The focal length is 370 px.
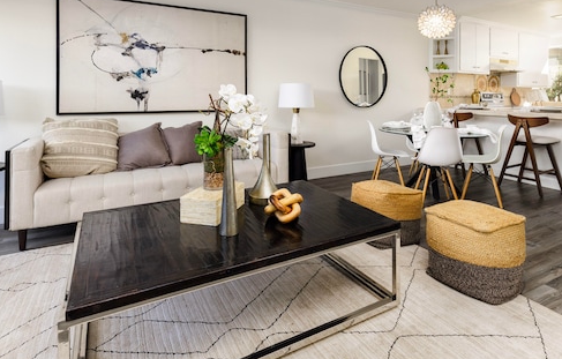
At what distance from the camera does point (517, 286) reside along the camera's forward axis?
6.49 feet

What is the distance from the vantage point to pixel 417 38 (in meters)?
5.67

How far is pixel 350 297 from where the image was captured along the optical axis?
204 centimetres

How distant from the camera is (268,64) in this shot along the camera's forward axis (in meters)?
4.47

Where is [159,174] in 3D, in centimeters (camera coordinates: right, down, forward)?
(-100, -4, 313)

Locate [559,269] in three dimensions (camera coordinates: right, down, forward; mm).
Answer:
(1733, 559, 2306)

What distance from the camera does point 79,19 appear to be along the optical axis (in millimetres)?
3445

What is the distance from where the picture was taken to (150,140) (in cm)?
343

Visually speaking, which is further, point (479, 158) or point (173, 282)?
point (479, 158)

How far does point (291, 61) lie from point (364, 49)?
1224 millimetres

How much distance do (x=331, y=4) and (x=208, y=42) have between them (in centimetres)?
181

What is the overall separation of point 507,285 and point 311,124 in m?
3.32

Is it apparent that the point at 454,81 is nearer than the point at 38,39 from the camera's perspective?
No

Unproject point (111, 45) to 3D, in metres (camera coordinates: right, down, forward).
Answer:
(-1.63, -1.29, 3.61)

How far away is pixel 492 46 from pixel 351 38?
2.83 metres

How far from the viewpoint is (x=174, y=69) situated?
3.92 meters

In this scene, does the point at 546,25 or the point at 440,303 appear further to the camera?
the point at 546,25

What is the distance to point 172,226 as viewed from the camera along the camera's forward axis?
6.13ft

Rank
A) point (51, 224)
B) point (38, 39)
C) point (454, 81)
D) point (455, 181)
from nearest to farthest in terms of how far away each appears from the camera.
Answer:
1. point (51, 224)
2. point (38, 39)
3. point (455, 181)
4. point (454, 81)

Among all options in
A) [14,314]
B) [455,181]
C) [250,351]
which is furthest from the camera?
[455,181]

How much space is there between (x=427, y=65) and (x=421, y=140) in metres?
2.85

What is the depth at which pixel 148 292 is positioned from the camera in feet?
4.19

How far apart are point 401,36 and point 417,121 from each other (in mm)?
2120
